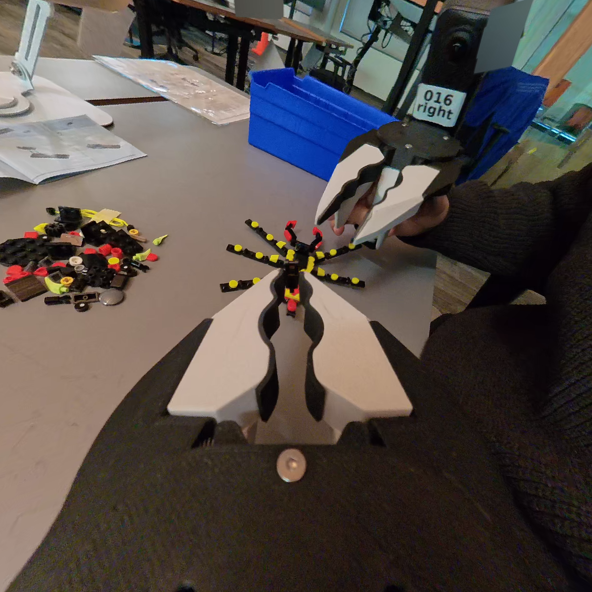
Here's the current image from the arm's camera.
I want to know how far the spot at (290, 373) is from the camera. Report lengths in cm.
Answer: 20.8
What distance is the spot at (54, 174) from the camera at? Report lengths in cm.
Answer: 26.2
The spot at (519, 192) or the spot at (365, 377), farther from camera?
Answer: spot at (519, 192)
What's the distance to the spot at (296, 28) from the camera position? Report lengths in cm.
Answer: 290.3
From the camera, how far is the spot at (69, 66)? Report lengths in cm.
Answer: 44.1
